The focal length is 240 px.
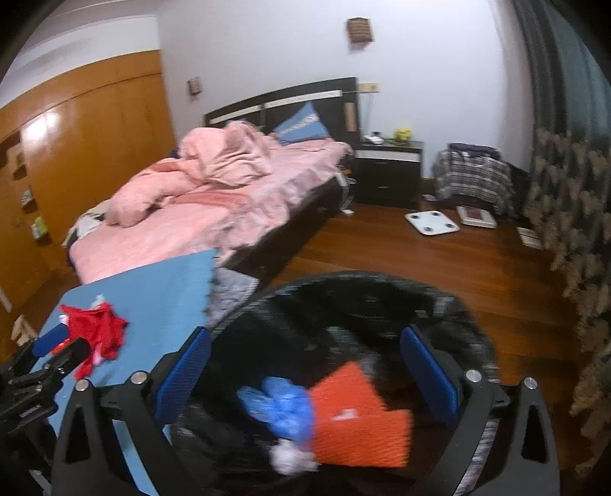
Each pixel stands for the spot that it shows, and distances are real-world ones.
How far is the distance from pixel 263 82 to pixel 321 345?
2479 millimetres

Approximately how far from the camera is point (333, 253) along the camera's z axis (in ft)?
4.227

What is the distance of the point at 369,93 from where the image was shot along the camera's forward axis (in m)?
1.586

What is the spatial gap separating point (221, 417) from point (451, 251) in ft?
4.319

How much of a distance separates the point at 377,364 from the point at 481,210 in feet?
5.501

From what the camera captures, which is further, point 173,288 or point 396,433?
point 173,288

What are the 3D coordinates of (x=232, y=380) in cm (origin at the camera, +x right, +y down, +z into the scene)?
(-9.3, 16.7, 25.5)

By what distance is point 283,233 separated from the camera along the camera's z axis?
1.139 metres

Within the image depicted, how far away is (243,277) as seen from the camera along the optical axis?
564 millimetres

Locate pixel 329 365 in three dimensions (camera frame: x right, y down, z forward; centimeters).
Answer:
(3.6, 17.7, 32.2)

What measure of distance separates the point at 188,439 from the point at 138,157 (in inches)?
141.25

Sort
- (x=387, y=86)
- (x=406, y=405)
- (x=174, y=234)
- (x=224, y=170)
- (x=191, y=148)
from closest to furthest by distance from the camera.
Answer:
(x=406, y=405) < (x=174, y=234) < (x=224, y=170) < (x=191, y=148) < (x=387, y=86)

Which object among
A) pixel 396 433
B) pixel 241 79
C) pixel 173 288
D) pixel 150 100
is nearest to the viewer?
pixel 396 433

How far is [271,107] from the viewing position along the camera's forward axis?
2.006 metres

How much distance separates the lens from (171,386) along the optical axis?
0.063m

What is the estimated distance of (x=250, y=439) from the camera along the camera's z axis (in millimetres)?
203

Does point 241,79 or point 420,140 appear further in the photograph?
point 241,79

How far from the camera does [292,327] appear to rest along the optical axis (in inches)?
12.55

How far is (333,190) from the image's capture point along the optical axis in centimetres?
155.7

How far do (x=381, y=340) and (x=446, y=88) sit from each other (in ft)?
6.317

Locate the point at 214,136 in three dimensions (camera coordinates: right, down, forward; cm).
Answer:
(-52.6, -65.8, 119.6)

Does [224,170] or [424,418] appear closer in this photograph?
[424,418]

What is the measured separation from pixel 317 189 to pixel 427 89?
1.242 m
